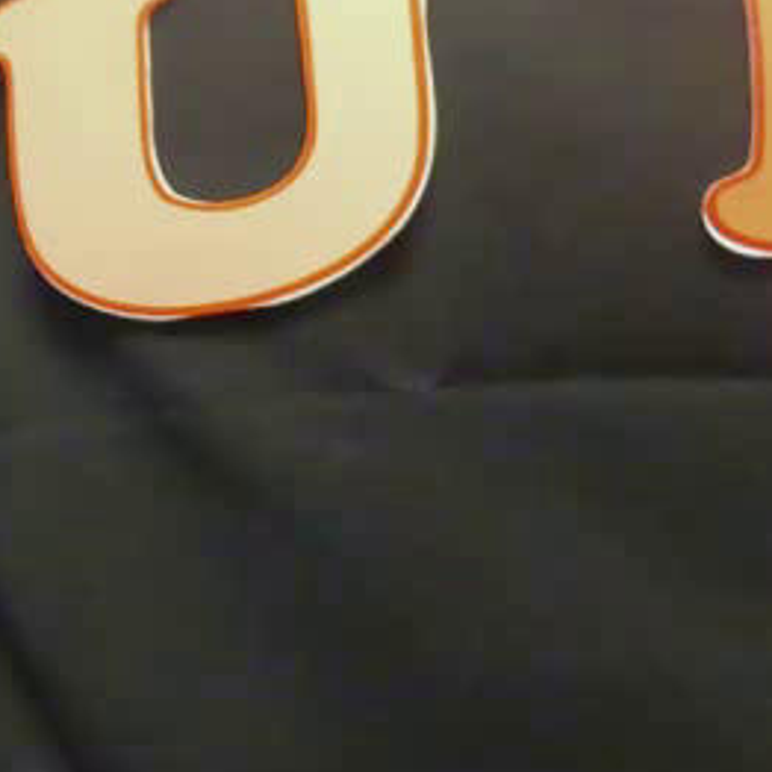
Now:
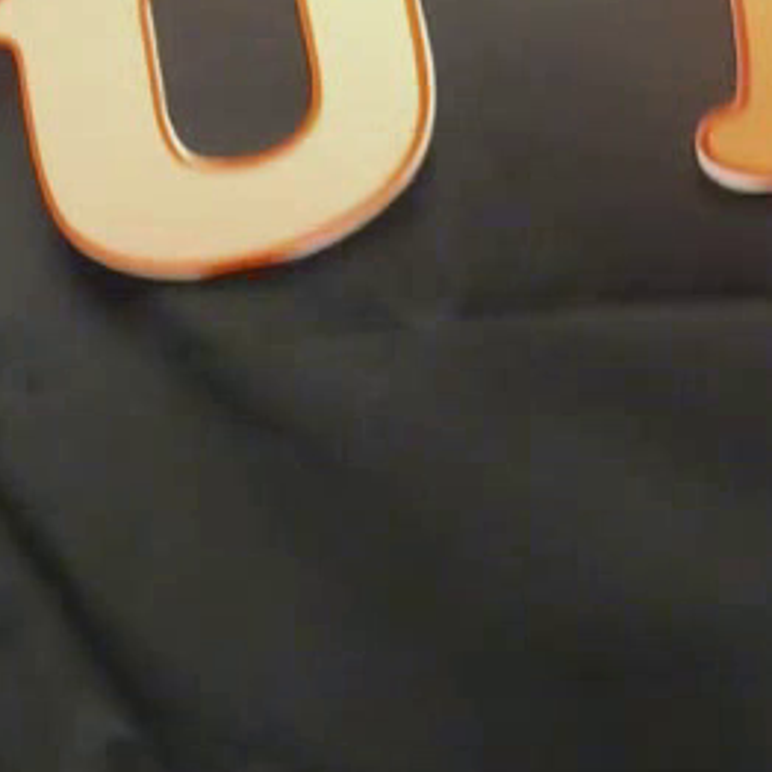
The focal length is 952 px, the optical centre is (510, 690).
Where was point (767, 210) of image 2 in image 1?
[771, 281]
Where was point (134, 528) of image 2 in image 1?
[87, 585]
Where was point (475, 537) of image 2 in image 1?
[443, 614]
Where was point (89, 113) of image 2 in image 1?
[75, 141]
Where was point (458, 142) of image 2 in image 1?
[455, 194]
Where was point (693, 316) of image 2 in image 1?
[686, 391]
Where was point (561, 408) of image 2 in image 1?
[541, 482]
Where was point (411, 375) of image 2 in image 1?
[386, 440]
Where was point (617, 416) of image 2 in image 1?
[599, 493]
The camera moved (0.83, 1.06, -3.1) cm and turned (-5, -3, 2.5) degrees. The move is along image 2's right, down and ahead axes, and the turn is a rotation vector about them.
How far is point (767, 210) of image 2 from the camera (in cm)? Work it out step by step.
Match in image 1: (771, 281)
Lens distortion: too large to triangulate
Estimated depth: about 47.8 cm
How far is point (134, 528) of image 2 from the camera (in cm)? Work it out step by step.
Match in image 1: (87, 585)
Lens distortion: too large to triangulate
Estimated depth: about 67.3 cm
